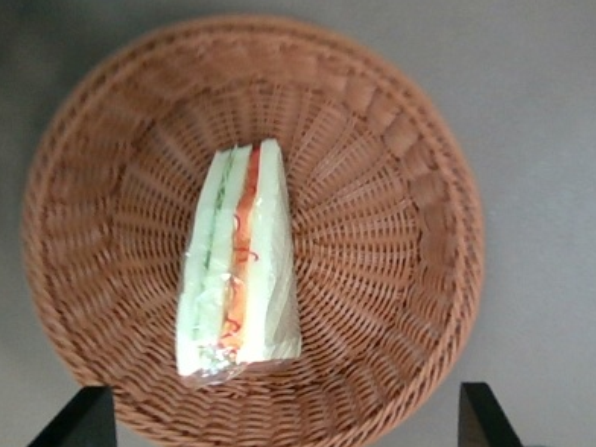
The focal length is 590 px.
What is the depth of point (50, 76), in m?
0.421
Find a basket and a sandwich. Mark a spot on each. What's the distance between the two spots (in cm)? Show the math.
Basket: at (374, 237), depth ~ 41.6 cm
Sandwich: at (237, 260), depth ~ 33.5 cm
Offset in the image plane ~ 8.0 cm
Depth offset = 41.6 - 33.5 = 8.1 cm
Distance = sqrt(offset in the image plane**2 + depth offset**2) = sqrt(8.0**2 + 8.1**2) = 11.4 cm
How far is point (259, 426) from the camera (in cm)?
41.7
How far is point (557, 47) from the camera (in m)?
0.407
